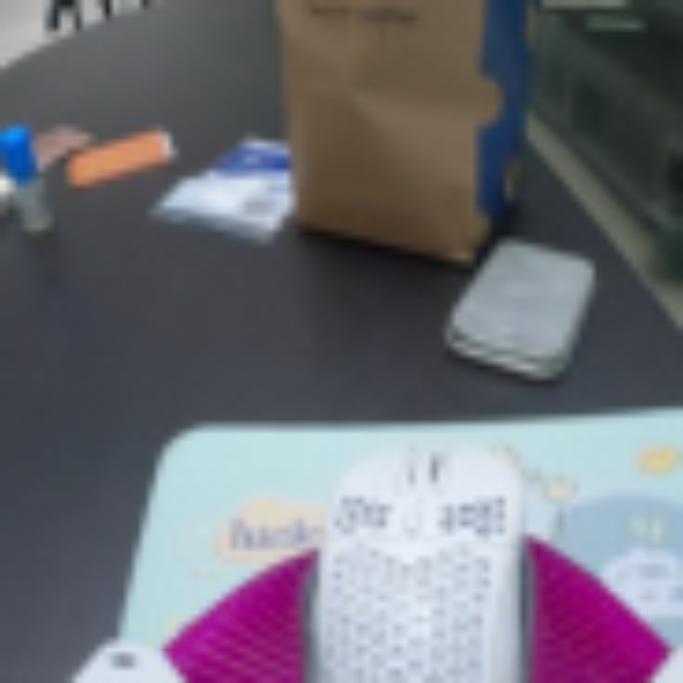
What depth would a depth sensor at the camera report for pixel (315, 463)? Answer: 28.5 centimetres
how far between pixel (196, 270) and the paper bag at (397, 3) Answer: 20.5 centimetres
